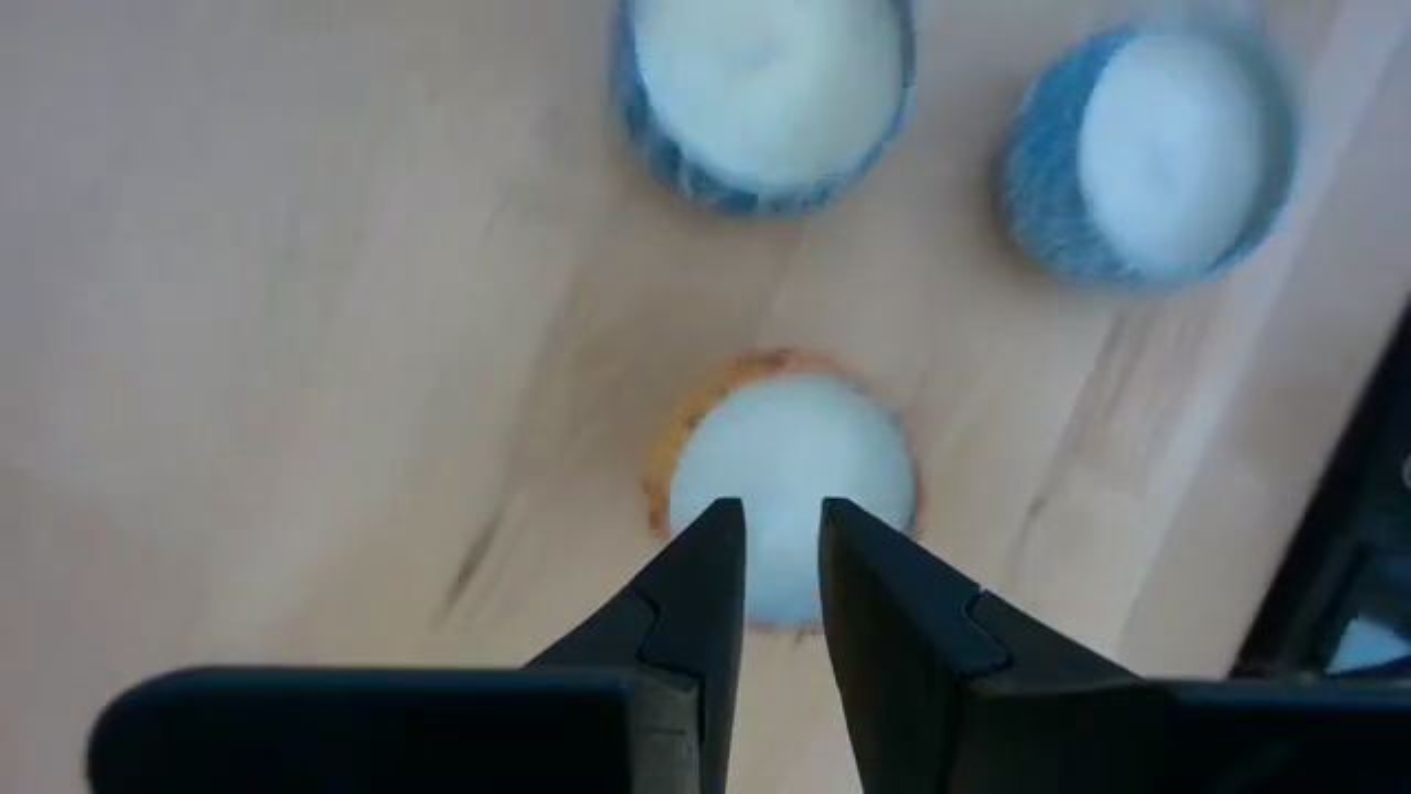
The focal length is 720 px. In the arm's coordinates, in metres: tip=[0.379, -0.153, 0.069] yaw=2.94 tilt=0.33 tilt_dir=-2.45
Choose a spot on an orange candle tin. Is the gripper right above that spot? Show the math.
Orange candle tin: pixel (788, 468)
Spot straight below the gripper: (727, 483)
Error right in the image ≈ 0.013 m
Error up in the image ≈ 0.003 m
Image right, in the arm's axes = (cos(yaw), sin(yaw)) = (cos(2.94), sin(2.94)) = (-0.980, 0.200)
Image up, in the arm's axes = (-sin(yaw), cos(yaw)) = (-0.200, -0.980)
Move = error right * image right + error up * image up = 0.013 * (-0.980, 0.200) + 0.003 * (-0.200, -0.980) = (-0.013, 0.000) m
Target = tip + move = (0.379, -0.153) + (-0.013, 0.000) = (0.366, -0.153) m
Distance to move = sqrt((-0.013)^2 + 0.000^2) = 0.013 m
Lined up (within 0.02 m)? 0.013 < 0.02, so yes
